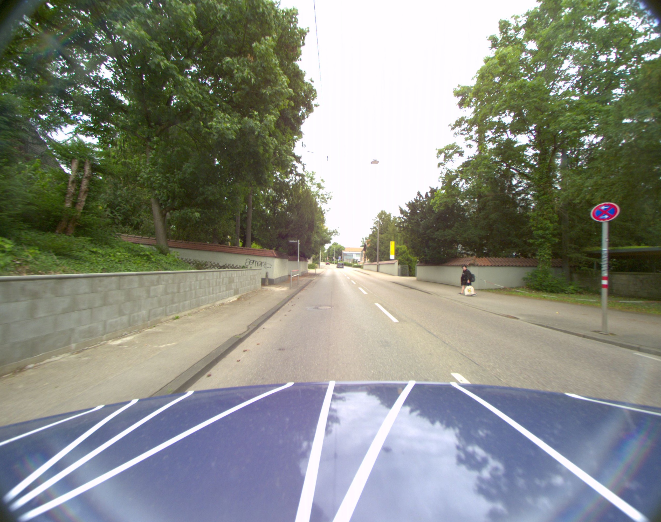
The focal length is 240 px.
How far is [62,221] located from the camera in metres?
5.98

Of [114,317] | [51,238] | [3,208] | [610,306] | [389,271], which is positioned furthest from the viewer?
[389,271]

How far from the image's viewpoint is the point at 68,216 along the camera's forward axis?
600 cm

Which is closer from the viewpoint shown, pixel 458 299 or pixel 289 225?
pixel 458 299

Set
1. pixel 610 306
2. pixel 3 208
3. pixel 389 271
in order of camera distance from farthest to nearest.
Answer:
pixel 389 271 > pixel 610 306 > pixel 3 208

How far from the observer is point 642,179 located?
7497 mm

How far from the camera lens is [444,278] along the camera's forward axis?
17.6 metres

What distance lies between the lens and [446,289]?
48.2 ft

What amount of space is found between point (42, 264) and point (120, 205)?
17.6 feet

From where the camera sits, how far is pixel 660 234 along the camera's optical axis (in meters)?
6.81

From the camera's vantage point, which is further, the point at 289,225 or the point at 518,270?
the point at 289,225

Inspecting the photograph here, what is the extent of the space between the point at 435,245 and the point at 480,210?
5700mm

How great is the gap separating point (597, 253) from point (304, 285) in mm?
17438

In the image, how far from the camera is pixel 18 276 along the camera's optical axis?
4447mm

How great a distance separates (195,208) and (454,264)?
53.2 feet

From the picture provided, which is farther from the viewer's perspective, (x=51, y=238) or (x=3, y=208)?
(x=51, y=238)

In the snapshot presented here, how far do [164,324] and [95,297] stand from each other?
1.86m

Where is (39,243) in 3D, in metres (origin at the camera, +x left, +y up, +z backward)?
(6.92, 0.41, -5.71)

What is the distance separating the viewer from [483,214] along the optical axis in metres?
16.5

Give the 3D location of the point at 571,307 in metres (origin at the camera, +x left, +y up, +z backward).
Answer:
(-9.22, -1.79, -8.88)

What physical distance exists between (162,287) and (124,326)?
3.95ft

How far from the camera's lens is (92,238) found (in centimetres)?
786

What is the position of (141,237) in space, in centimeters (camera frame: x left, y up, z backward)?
(1357, 168, -1720)
